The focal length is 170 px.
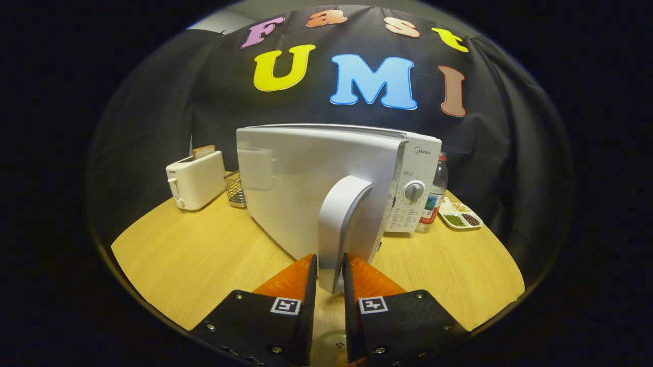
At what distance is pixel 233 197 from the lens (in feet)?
1.489

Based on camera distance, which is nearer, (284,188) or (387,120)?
(284,188)

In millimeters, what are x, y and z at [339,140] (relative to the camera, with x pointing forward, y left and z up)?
(120, -6, 42)

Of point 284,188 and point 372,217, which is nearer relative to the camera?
point 372,217

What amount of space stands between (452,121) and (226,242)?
89.6 cm

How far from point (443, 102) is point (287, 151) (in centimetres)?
69.9

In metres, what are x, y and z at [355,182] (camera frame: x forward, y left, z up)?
(0.116, -0.017, 0.006)

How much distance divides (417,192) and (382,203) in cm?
20.7

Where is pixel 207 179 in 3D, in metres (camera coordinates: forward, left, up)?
(0.436, 0.401, 0.039)

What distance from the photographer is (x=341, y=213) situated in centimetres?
10.6

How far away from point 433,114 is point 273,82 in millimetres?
705

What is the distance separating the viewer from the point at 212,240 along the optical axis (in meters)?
0.296

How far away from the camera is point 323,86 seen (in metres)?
0.563

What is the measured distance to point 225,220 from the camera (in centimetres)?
37.5

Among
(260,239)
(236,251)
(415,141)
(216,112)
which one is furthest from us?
(216,112)

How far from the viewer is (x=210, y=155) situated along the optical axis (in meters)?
0.442

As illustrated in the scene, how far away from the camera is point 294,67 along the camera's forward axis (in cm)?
53.0

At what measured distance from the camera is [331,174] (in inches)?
5.28

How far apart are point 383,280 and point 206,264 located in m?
0.327

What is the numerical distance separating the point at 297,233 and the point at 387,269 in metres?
0.185

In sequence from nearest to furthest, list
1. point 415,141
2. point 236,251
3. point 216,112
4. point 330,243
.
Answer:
1. point 330,243
2. point 415,141
3. point 236,251
4. point 216,112

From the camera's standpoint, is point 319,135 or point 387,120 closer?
point 319,135

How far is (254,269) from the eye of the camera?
0.795 ft
